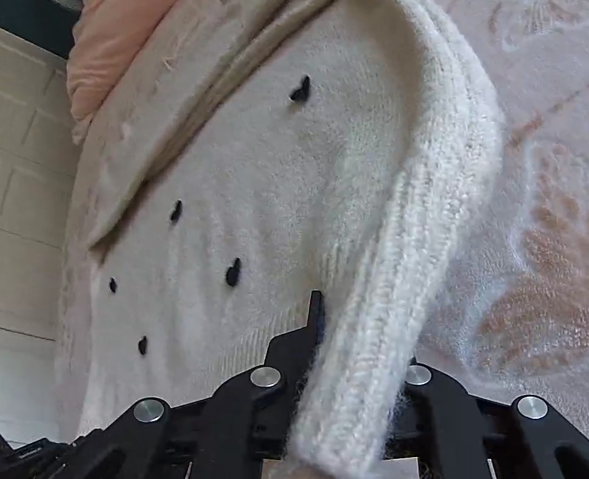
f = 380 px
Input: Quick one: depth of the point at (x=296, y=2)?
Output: About 27.3cm.
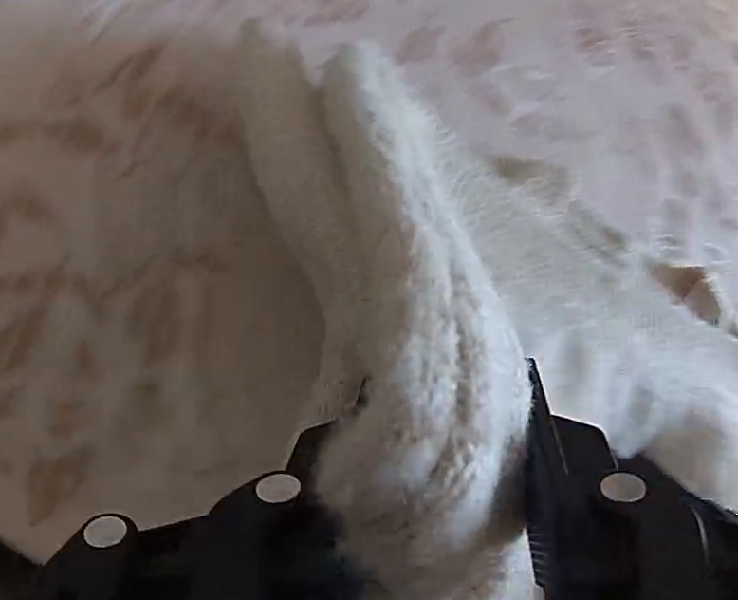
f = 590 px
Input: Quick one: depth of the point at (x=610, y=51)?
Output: About 44.0cm.
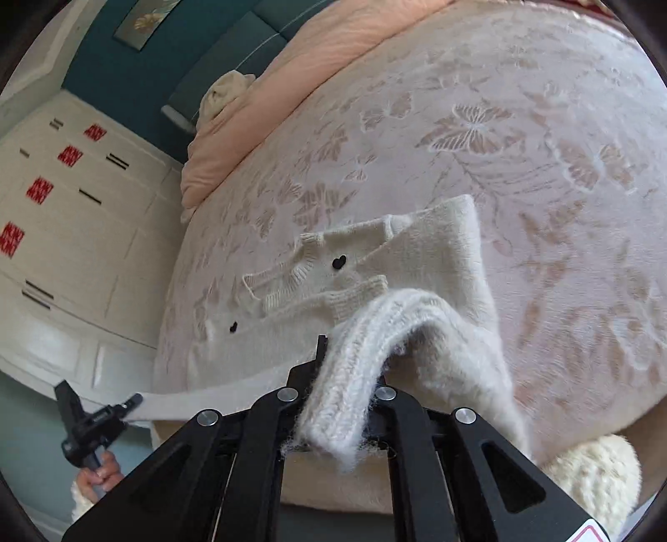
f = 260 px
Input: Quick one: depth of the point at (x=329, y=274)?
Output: About 30.5cm.
